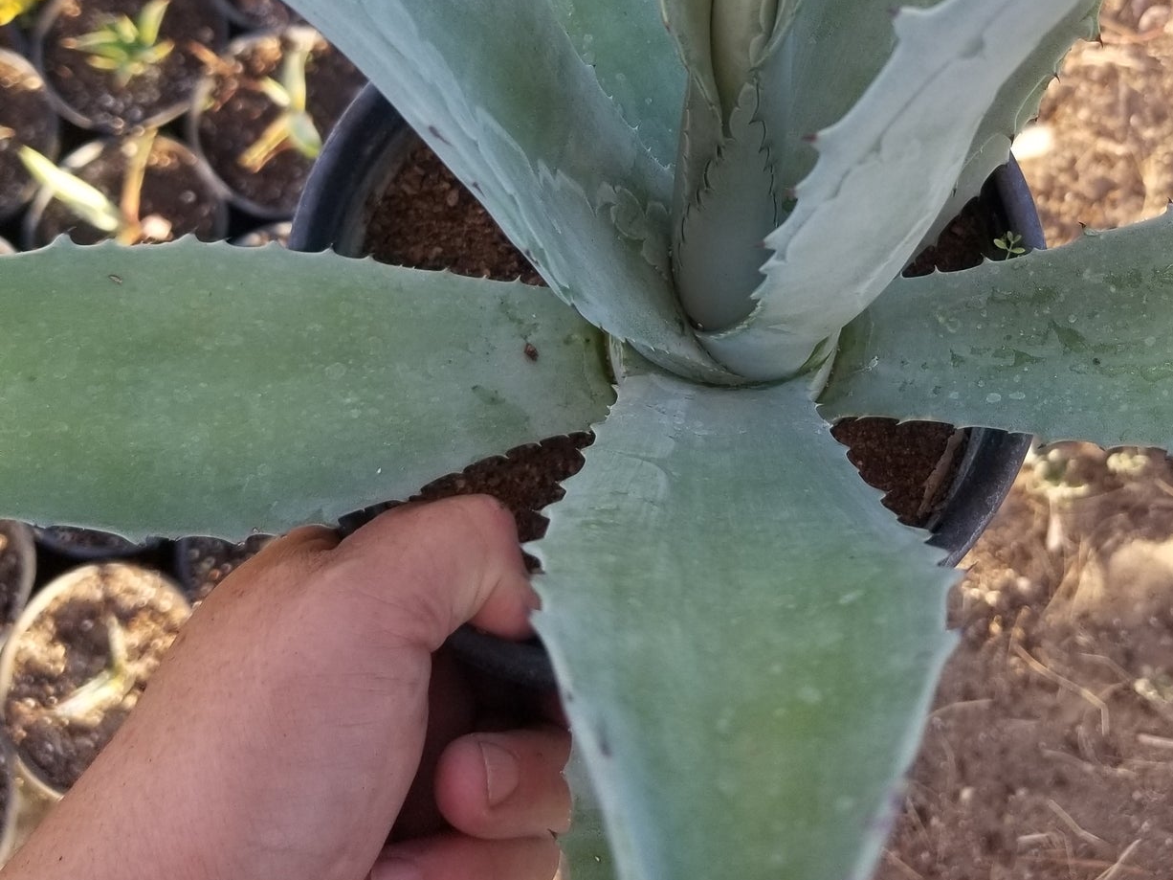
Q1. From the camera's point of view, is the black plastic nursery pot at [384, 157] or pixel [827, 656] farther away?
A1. The black plastic nursery pot at [384, 157] is deeper.

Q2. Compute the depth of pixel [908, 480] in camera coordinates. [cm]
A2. 41.3 cm.

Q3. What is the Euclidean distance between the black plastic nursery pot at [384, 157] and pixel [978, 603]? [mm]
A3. Somewhere around 260 mm.

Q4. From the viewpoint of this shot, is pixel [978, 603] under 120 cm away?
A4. yes

